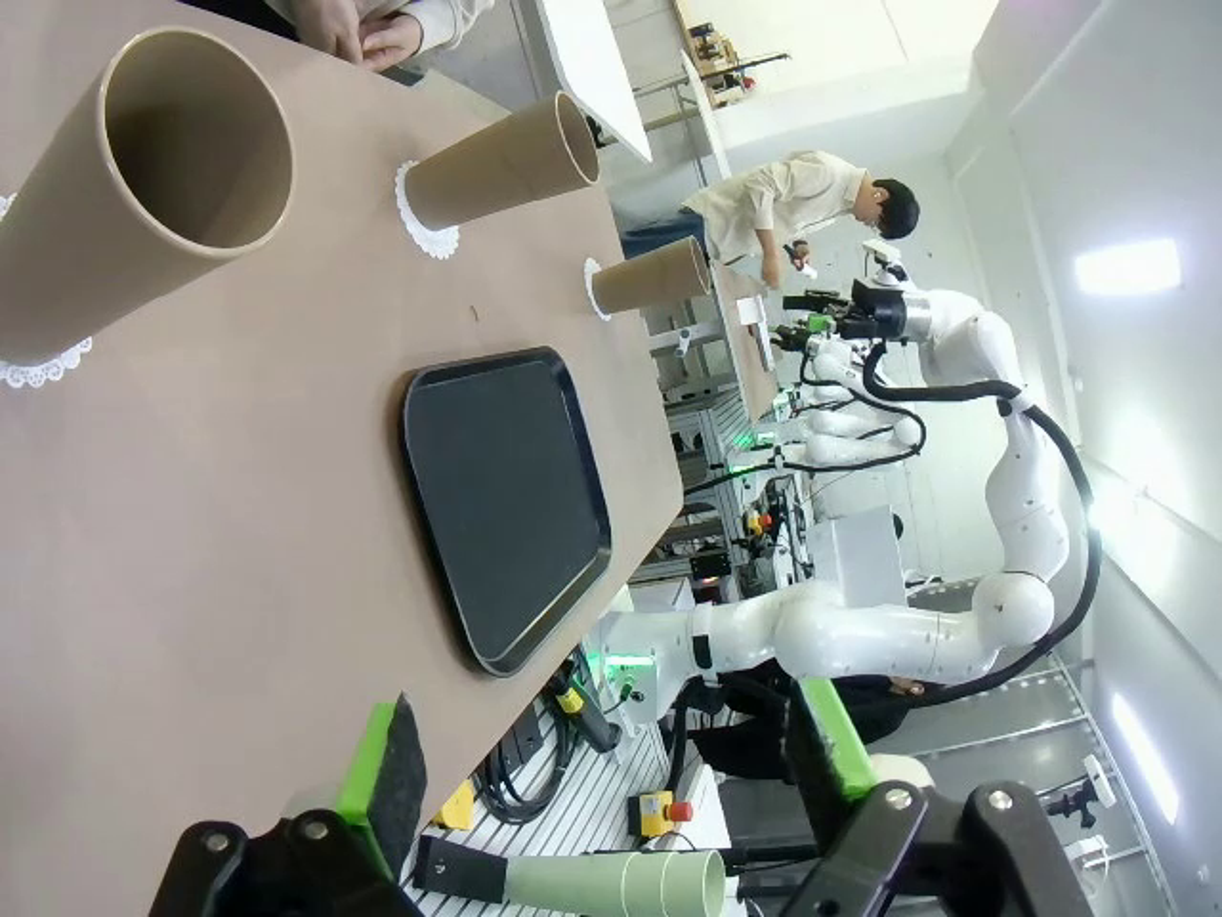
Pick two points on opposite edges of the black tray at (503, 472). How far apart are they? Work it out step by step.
True span ~ 26.0 cm
Edges: (472, 362), (547, 633)
Span in the image = sqrt((547 - 472)**2 + (633 - 362)**2) = 281 px
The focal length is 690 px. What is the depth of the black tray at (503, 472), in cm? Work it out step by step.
Distance from the camera = focal length * true span / span in the image = 690 * 26.0 / 281 = 63.8 cm
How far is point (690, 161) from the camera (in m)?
3.777
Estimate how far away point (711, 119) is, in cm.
338.9
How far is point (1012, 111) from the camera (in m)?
3.367
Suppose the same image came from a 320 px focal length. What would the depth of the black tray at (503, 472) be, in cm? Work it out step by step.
Distance from the camera = focal length * true span / span in the image = 320 * 26.0 / 281 = 29.6 cm
